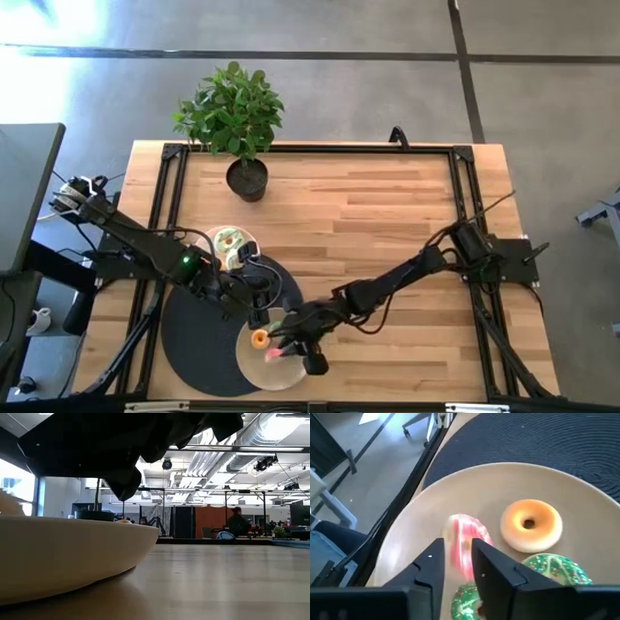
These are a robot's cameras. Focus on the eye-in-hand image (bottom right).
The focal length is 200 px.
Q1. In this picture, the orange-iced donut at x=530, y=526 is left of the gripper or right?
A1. right

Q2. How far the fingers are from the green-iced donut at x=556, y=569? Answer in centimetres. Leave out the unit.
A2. 7.2

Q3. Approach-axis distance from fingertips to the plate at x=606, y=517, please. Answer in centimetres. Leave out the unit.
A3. 3.2

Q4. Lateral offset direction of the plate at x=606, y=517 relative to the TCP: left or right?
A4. right

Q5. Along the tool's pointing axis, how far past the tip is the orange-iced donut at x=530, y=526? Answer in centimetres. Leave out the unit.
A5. 4.6

